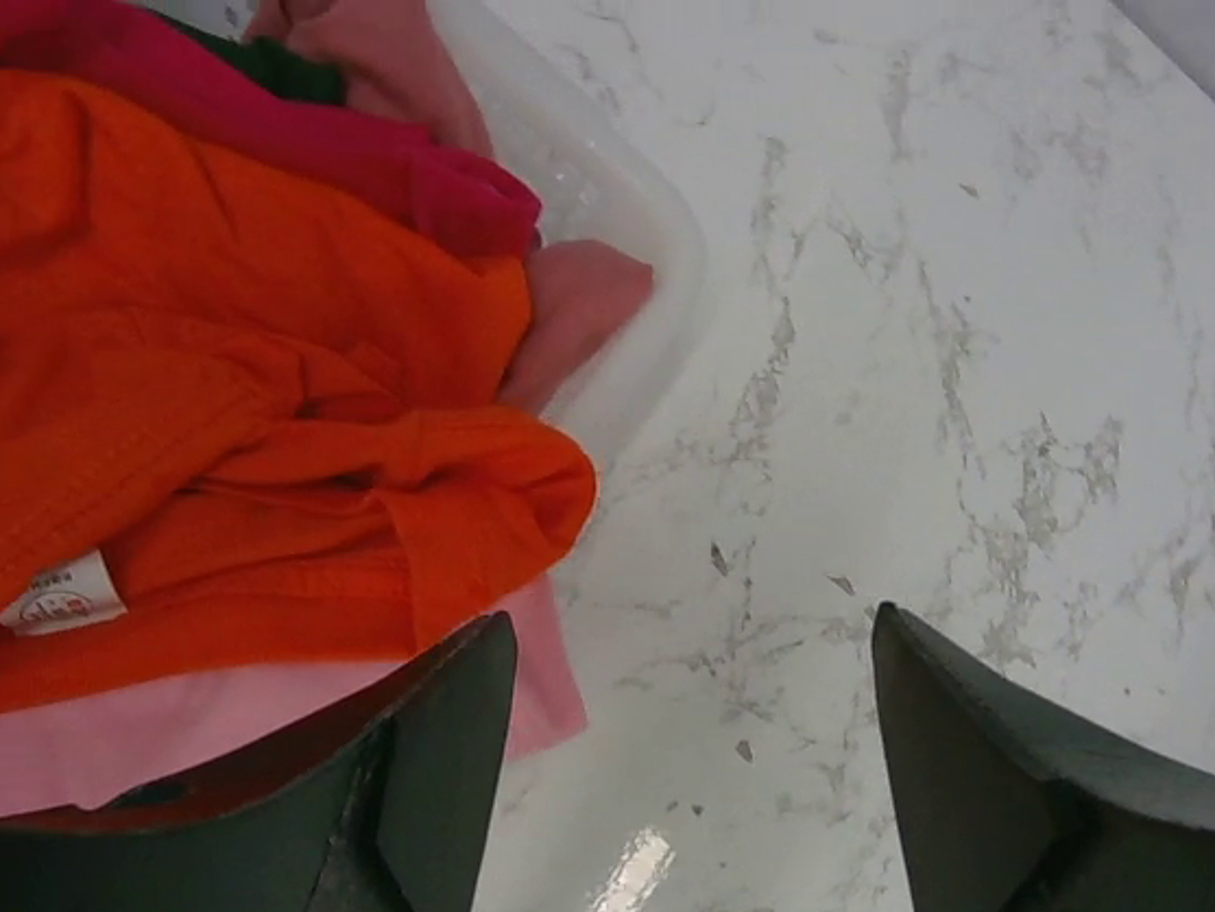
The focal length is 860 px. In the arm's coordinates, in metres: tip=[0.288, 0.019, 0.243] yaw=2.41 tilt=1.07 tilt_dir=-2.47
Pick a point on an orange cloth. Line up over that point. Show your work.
Orange cloth: pixel (247, 372)
Where the gripper would land: (538, 653)
Offset right in the picture ≈ -0.099 m
Offset up in the picture ≈ 0.079 m
Picture right, in the arm's axes = (cos(yaw), sin(yaw)) = (cos(2.41), sin(2.41)) = (-0.744, 0.668)
Picture up, in the arm's axes = (-sin(yaw), cos(yaw)) = (-0.668, -0.744)
Move = offset right × picture right + offset up × picture up = -0.099 × (-0.744, 0.668) + 0.079 × (-0.668, -0.744) = (0.021, -0.125) m
Target = tip + move = (0.288, 0.019) + (0.021, -0.125) = (0.309, -0.106) m
Length of the move = √(0.021² + (-0.125)²) = 0.127 m
Lined up to begin with (within 0.02 m)? 0.127 ≥ 0.02, so no
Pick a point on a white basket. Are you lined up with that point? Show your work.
White basket: pixel (552, 136)
Where the gripper would land: (538, 653)
Offset right in the picture ≈ -0.013 m
Offset up in the picture ≈ 0.172 m
Picture right, in the arm's axes = (cos(yaw), sin(yaw)) = (cos(2.41), sin(2.41)) = (-0.744, 0.668)
Picture up, in the arm's axes = (-sin(yaw), cos(yaw)) = (-0.668, -0.744)
Move = offset right × picture right + offset up × picture up = -0.013 × (-0.744, 0.668) + 0.172 × (-0.668, -0.744) = (-0.105, -0.137) m
Target = tip + move = (0.288, 0.019) + (-0.105, -0.137) = (0.183, -0.118) m
Length of the move = √((-0.105)² + (-0.137)²) = 0.173 m
Lined up (within 0.02 m)? 0.173 ≥ 0.02, so no
